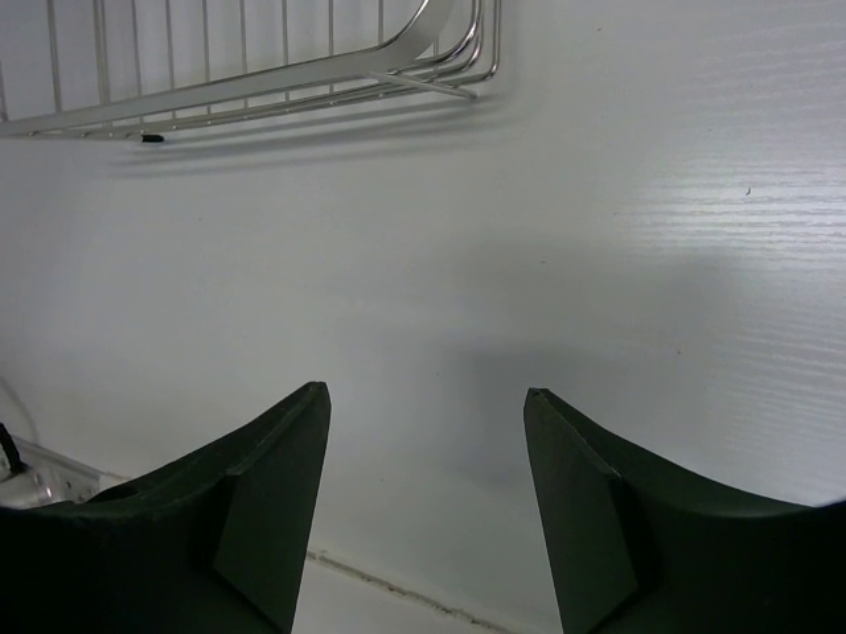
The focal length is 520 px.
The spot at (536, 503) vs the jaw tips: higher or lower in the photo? Lower
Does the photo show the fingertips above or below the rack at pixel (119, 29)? Below
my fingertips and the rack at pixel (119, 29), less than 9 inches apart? No
